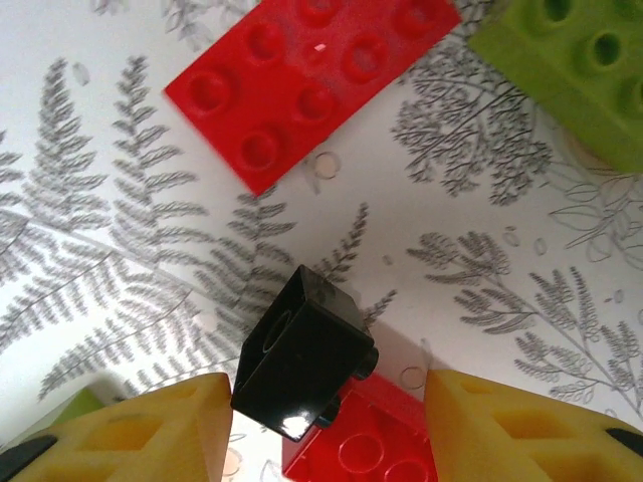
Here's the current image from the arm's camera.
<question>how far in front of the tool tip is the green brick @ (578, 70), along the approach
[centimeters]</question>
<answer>3 cm along the approach axis.</answer>
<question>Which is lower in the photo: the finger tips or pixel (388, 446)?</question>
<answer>In the photo, pixel (388, 446) appears lower than the finger tips.</answer>
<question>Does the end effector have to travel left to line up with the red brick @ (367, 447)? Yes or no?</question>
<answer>No.</answer>
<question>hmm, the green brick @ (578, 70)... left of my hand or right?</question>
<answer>Should be right.</answer>
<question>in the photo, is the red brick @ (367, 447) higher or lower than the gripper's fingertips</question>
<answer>In the photo, the red brick @ (367, 447) appears lower than the gripper's fingertips.</answer>
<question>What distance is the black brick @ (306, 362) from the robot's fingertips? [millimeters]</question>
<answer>It measures 14 mm.</answer>
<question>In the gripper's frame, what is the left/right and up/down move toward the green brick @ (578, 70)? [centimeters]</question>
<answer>It's 6 cm right and 7 cm up in the gripper's frame.</answer>
